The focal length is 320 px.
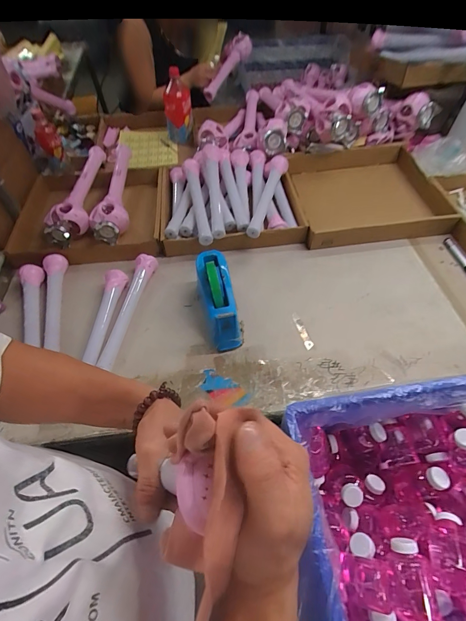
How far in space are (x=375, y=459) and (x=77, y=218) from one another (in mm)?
887

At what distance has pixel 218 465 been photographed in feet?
0.56

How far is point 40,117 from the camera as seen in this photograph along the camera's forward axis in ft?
3.12

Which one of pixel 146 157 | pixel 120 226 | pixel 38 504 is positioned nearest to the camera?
pixel 38 504

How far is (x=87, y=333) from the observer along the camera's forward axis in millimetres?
767

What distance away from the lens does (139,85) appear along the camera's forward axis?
1.45 meters

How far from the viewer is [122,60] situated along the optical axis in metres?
1.46

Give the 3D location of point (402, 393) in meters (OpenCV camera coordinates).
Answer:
(0.259, 0.127, 0.485)

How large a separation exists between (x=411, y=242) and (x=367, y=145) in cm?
44.5

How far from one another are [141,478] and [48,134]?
1084 mm

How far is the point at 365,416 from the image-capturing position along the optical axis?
0.50m

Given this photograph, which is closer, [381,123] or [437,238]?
[437,238]

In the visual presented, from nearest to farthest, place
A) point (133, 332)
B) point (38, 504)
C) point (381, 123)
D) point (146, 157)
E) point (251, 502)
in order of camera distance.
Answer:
point (251, 502) → point (38, 504) → point (133, 332) → point (381, 123) → point (146, 157)

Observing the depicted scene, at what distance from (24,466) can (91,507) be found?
6.5cm

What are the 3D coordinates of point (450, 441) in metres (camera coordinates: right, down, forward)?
(0.381, 0.229, 0.556)

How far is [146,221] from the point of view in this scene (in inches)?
36.88

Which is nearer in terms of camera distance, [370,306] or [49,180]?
[370,306]

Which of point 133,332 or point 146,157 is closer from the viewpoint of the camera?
point 133,332

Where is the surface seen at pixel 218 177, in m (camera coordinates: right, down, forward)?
(-0.041, -0.371, 0.889)

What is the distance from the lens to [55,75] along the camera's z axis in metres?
1.41

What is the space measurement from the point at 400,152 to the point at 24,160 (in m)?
1.20

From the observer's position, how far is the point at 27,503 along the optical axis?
0.24m

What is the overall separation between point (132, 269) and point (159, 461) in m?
0.60
